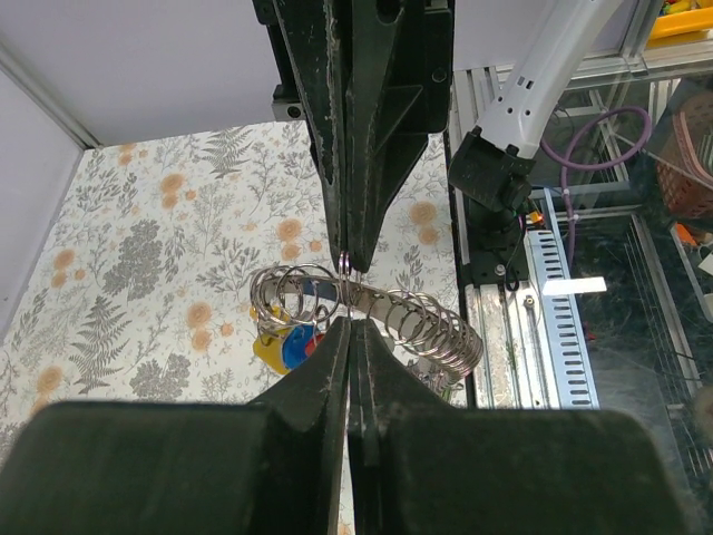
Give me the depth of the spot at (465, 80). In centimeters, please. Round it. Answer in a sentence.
The spot at (465, 80) is at a depth of 75 centimeters.
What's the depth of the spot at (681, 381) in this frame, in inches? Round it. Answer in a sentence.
The distance from the camera to the spot at (681, 381) is 18 inches.
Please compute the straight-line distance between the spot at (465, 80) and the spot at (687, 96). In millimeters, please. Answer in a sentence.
The spot at (465, 80) and the spot at (687, 96) sit about 333 millimeters from each other.
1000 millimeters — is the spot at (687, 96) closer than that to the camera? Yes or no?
Yes
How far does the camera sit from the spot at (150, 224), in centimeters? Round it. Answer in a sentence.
Relative to the camera, the spot at (150, 224) sits at a depth of 73 centimeters.
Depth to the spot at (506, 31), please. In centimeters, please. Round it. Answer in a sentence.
The spot at (506, 31) lies at roughly 70 centimeters from the camera.
